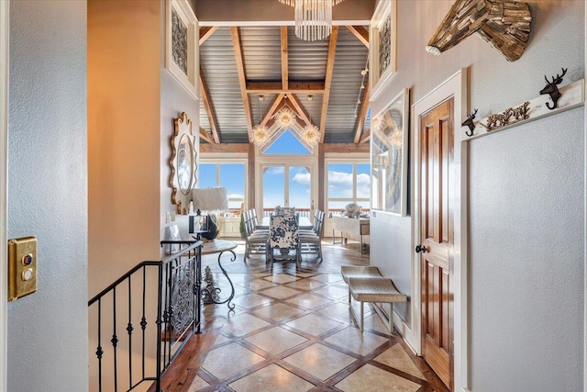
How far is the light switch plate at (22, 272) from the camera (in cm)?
67.5
